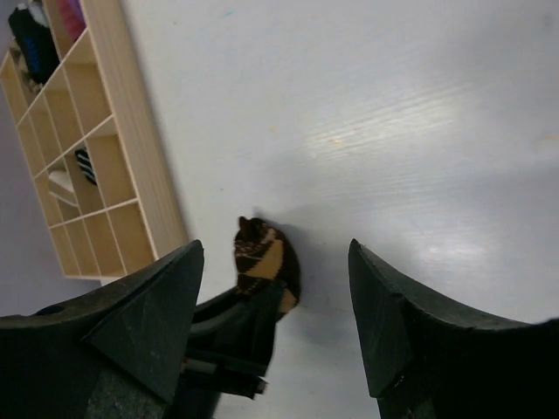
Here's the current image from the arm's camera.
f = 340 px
Question: Let me know the depth of point (240, 312).
A. 13 cm
B. 9 cm
C. 30 cm
D. 20 cm
Answer: C. 30 cm

Question: Please determine whether point (509, 47) is closer to the camera than point (45, 361).
A. Yes
B. No
Answer: B. No

Question: Q: distance between point (85, 175) and point (45, 361)?
A. 58 cm
B. 246 cm
C. 119 cm
Answer: A. 58 cm

Question: What depth does the camera see point (382, 17) at?
A. 70 cm
B. 41 cm
C. 14 cm
D. 24 cm
Answer: D. 24 cm

Question: What is the Euclidean distance between point (509, 47) and point (382, 17)?
A. 5 cm
B. 14 cm
C. 3 cm
D. 9 cm
Answer: D. 9 cm

Question: Give the depth of point (85, 175) relative to the camera.
A. 470 cm
B. 230 cm
C. 55 cm
D. 112 cm
Answer: C. 55 cm

Question: Determine the distance from point (240, 312) to point (352, 278).
A. 18 cm
B. 33 cm
Answer: A. 18 cm

